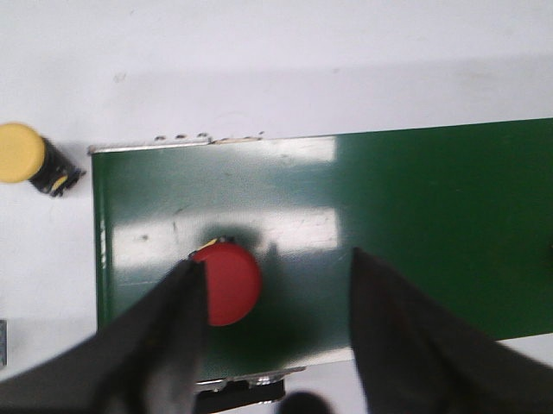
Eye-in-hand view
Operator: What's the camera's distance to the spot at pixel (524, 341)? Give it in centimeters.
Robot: 35.0 centimeters
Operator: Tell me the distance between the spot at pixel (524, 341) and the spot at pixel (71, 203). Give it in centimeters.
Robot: 38.2 centimeters
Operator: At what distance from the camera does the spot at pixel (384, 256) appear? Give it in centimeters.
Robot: 27.9 centimeters
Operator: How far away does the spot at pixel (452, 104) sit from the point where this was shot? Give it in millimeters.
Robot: 366 millimeters
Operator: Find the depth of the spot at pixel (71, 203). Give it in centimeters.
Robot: 33.5 centimeters
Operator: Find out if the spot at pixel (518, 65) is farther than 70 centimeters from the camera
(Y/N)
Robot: N
